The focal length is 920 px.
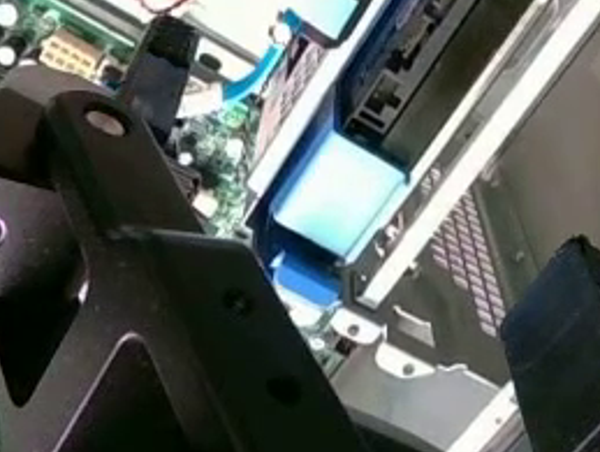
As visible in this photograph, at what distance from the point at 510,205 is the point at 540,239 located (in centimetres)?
4.1

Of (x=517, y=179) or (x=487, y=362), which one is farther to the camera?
(x=517, y=179)

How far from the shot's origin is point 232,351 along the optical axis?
0.267 feet

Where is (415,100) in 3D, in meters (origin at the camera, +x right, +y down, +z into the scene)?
(0.026, -0.028, 0.204)

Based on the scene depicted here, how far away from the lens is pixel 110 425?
0.095 meters

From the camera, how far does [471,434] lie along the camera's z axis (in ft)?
0.755

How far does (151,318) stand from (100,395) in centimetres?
1.4

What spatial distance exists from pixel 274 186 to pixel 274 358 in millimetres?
142

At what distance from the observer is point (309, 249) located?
22.1 centimetres

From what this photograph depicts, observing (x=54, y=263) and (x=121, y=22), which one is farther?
(x=121, y=22)

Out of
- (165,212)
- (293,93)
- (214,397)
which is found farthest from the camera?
(293,93)

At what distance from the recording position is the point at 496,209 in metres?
0.336

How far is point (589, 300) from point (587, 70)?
20.5cm

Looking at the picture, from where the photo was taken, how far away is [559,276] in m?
0.156

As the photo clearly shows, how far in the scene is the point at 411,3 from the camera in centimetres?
19.8

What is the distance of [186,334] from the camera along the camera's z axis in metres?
0.081

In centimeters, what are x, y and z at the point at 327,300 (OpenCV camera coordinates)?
(0.7, 1.8, 21.8)

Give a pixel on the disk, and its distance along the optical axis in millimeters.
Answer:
(448, 59), 199 millimeters
